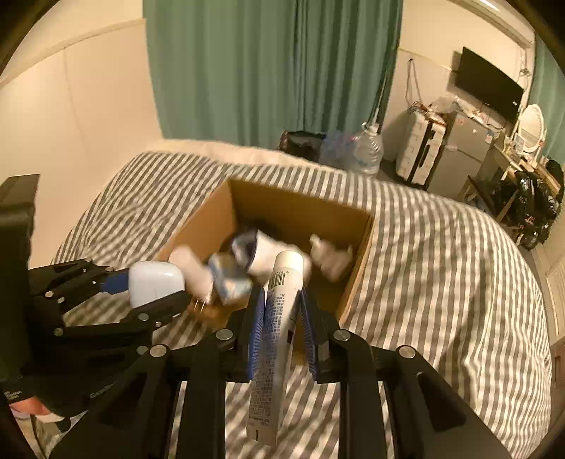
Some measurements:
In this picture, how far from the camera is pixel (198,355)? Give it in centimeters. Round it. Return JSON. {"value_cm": 6}
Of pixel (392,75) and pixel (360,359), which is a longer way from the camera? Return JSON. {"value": "pixel (392,75)"}
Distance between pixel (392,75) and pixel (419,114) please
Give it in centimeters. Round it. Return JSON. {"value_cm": 49}
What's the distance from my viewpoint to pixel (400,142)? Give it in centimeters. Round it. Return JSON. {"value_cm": 172}
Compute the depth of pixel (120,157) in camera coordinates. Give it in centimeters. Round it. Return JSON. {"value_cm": 56}
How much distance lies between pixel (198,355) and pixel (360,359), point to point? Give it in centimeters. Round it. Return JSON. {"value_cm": 6}
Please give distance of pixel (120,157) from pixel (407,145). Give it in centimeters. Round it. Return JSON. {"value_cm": 182}
